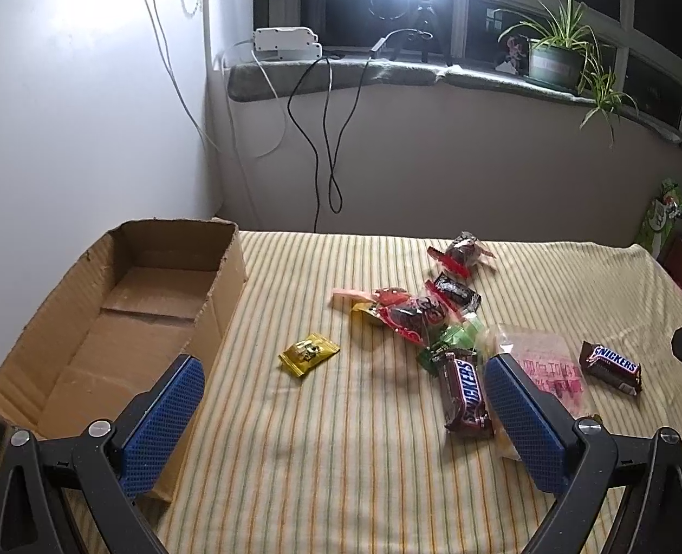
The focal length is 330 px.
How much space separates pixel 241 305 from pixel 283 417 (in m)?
0.13

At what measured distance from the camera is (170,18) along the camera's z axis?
1.229 feet

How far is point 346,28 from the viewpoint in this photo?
1.11m

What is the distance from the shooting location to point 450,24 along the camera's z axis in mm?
1015

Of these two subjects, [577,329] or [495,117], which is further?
[495,117]

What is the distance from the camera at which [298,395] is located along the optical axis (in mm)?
246

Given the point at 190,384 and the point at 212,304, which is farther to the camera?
the point at 212,304

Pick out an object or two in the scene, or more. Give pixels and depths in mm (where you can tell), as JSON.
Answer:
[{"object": "dark packet", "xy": [454, 291], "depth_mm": 321}, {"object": "clear bag", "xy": [549, 365]}, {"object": "cardboard box", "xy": [80, 365], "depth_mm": 239}, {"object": "yellow candy", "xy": [308, 354], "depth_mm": 265}, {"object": "striped cloth", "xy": [341, 468], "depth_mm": 198}]

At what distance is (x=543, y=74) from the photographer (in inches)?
21.72

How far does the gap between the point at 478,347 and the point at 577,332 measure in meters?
0.13

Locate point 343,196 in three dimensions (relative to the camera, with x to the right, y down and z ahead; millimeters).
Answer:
(6, -174, 711)

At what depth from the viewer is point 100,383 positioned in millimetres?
229

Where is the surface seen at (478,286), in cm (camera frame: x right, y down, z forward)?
(15.0, 1.1, 34.3)

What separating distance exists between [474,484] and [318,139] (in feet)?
2.08

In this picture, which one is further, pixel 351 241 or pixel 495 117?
pixel 495 117

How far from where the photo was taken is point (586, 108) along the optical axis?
20.65 inches

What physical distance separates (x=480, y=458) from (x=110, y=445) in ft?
0.74

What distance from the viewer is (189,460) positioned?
19.4 centimetres
